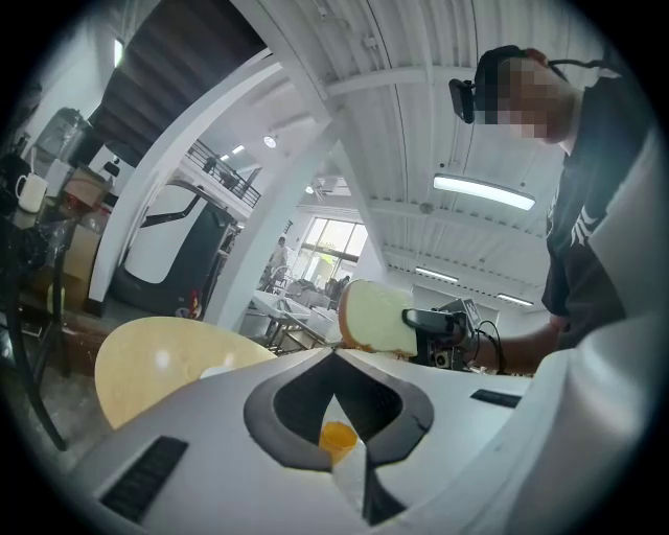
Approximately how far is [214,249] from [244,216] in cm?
548.4

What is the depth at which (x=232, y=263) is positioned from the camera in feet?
3.322

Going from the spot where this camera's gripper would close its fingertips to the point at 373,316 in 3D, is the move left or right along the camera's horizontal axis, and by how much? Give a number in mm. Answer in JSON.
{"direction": "right", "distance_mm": 48}

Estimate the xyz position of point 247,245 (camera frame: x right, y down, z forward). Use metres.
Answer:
(-0.605, -0.167, 1.008)

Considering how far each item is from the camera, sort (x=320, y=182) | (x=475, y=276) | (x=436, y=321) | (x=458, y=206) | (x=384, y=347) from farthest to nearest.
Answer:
(x=320, y=182), (x=475, y=276), (x=458, y=206), (x=436, y=321), (x=384, y=347)

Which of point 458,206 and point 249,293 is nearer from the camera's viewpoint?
point 249,293

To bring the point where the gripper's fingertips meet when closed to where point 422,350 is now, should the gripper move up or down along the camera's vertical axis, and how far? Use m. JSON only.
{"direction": "down", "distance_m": 0.089}

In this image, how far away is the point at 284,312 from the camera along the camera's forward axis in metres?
1.040

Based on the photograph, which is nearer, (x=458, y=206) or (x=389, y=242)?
(x=458, y=206)

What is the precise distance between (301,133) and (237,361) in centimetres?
575.6

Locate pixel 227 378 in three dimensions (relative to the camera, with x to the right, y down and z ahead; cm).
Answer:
(-5.5, 5.6, 6.2)

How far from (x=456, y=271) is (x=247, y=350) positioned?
14.469 ft

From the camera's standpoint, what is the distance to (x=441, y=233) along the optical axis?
2.642 meters

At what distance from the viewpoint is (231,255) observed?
1050mm

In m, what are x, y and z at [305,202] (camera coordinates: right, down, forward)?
(-1.229, -2.849, 6.359)

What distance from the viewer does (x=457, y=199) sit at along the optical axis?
1.763 m

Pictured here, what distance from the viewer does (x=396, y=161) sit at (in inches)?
66.60

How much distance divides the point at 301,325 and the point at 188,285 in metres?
0.959

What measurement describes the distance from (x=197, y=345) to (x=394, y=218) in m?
3.232

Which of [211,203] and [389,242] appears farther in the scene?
[389,242]

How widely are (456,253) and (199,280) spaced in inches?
168.51

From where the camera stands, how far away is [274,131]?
4.086 meters

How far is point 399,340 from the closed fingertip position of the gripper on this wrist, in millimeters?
145

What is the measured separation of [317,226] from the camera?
579.0 cm

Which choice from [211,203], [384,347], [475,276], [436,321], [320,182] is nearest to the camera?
[384,347]

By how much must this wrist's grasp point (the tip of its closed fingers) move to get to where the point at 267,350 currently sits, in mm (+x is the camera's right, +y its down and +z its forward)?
(-297, 296, 494)

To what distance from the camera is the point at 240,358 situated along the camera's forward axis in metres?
0.446
